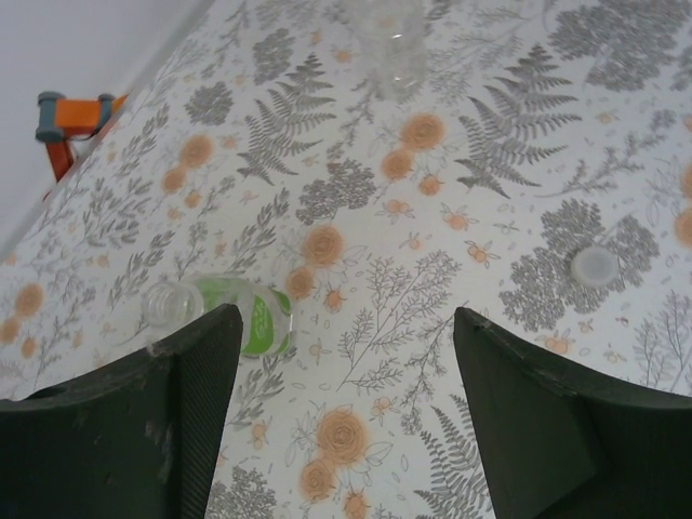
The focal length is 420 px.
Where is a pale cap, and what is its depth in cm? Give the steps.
Location: (596, 265)
Edge pixels: (595, 245), (595, 288)
Apparent size = 288 − 245 = 43 px
True size ≈ 3.4 cm
Distance = focal length × true size ÷ apparent size = 420 × 3.4 ÷ 43 = 33.2 cm
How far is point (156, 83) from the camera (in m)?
0.520
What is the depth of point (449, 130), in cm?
40.4
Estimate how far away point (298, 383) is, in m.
0.386
